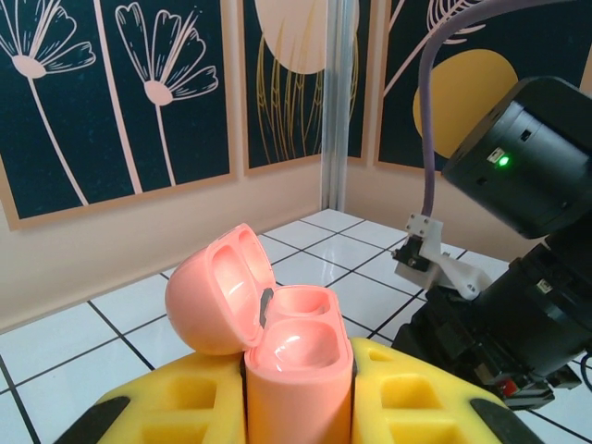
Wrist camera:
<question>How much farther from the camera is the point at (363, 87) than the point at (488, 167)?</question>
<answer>Roughly 0.554 m.</answer>
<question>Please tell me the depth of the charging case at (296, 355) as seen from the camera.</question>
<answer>Roughly 0.077 m.</answer>
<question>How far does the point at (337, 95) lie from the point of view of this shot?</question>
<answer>Roughly 0.759 m.</answer>
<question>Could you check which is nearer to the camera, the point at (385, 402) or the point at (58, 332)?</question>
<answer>The point at (385, 402).</answer>
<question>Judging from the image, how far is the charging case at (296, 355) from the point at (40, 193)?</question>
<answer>Roughly 0.470 m.</answer>
